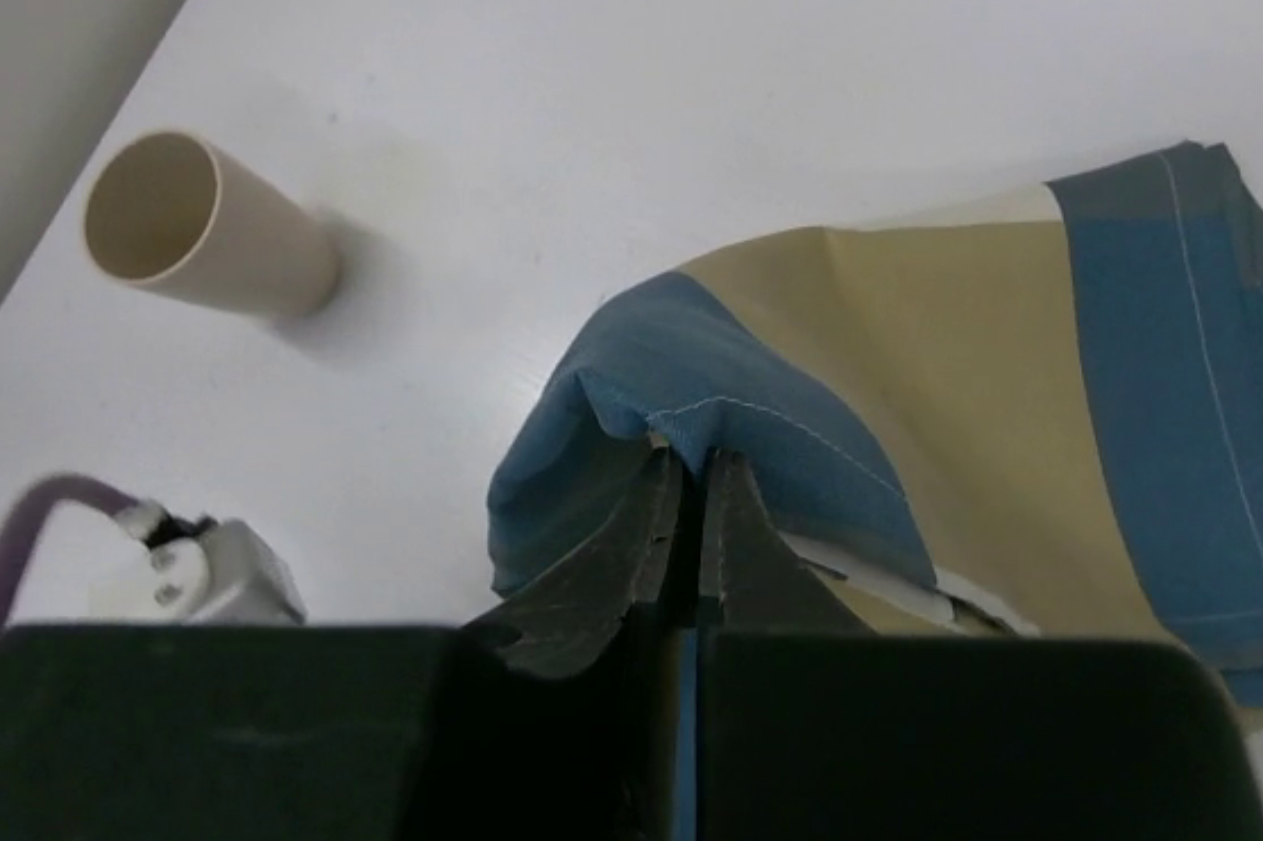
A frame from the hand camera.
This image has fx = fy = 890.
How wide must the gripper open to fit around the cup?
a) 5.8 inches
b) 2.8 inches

b) 2.8 inches

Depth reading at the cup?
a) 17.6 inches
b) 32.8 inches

a) 17.6 inches

